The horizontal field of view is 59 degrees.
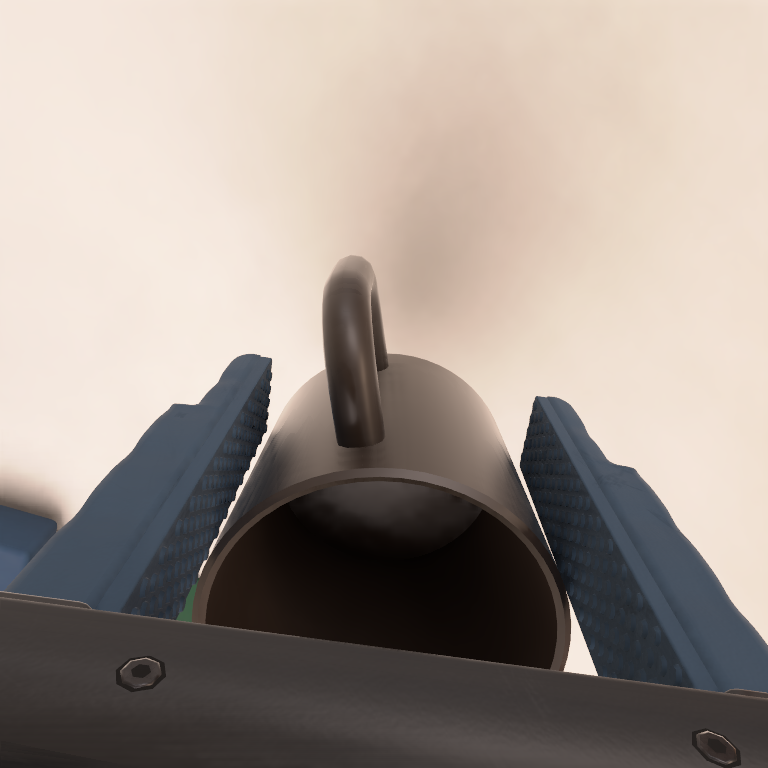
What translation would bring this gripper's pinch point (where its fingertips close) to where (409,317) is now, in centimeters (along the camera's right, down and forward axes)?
(0.8, -4.1, 12.5)

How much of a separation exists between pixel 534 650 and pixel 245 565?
3.11 inches

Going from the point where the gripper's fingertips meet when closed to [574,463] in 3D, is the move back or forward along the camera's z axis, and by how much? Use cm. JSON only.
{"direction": "back", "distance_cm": 4.7}

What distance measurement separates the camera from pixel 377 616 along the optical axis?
0.217 metres

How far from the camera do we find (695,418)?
1.140 ft

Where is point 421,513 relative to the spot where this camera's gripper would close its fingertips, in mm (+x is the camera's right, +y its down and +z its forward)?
(9, 36, 31)

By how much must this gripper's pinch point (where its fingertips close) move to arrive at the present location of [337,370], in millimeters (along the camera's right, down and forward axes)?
(-14, -12, -65)

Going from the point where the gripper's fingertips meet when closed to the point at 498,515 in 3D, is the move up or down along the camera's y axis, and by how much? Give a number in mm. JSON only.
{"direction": "down", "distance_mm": 18}

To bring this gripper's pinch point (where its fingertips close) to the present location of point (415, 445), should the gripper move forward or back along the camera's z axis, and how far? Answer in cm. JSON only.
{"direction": "back", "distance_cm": 5.7}

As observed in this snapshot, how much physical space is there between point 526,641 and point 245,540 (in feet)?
0.258

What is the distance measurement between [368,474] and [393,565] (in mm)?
114

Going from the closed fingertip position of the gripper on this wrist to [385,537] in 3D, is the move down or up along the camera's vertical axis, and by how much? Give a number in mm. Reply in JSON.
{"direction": "down", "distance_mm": 46}

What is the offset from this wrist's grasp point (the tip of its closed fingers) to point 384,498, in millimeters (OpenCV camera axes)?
(-4, 31, 29)

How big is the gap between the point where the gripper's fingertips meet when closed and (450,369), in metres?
0.138

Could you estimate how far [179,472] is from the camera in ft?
0.421

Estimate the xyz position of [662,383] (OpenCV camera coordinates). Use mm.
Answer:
(139, 0, 342)

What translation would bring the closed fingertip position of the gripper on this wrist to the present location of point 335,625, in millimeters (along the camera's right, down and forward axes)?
(-19, 65, 1)

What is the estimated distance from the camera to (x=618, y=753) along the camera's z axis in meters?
0.067

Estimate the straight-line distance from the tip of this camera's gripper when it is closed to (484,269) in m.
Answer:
0.140

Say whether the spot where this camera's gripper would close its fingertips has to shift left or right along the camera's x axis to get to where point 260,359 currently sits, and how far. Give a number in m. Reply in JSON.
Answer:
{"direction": "left", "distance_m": 0.040}
